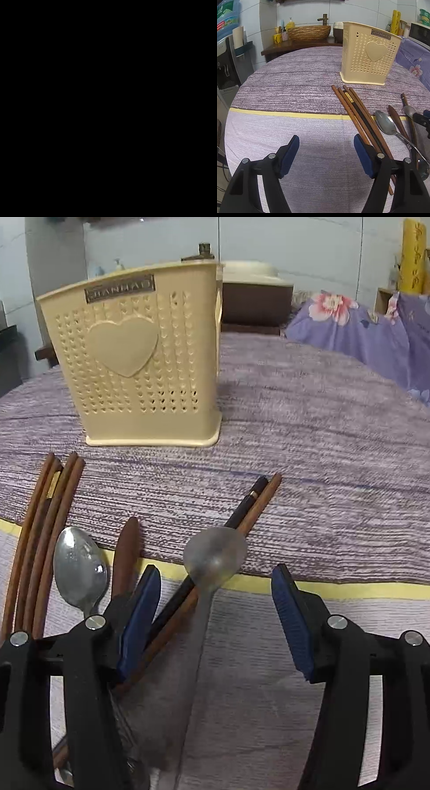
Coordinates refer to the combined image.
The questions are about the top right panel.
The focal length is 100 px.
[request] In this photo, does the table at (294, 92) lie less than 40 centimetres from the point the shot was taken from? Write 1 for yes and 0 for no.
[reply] 1
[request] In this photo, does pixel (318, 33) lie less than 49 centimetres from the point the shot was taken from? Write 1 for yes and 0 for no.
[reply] 0
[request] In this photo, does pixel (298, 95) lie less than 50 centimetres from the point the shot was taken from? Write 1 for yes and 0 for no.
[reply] 1
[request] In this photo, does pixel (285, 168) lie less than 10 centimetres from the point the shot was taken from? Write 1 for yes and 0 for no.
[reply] 1
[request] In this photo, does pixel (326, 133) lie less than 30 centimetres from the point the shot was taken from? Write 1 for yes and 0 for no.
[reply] 1
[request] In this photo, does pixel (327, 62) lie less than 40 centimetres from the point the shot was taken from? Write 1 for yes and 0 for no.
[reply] 1
